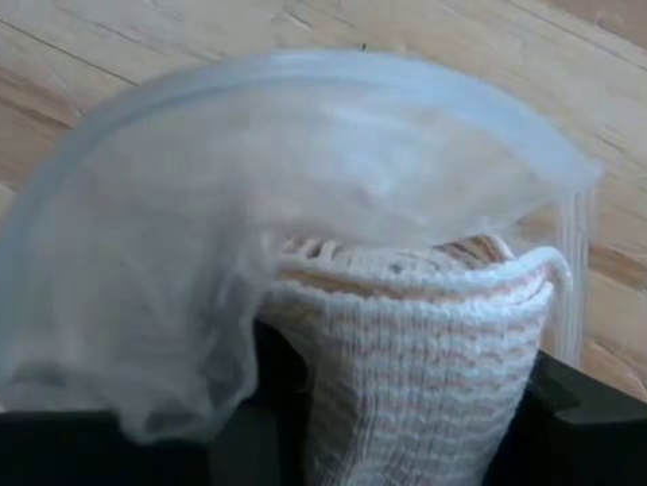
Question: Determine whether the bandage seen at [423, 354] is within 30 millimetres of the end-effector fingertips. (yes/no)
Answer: no

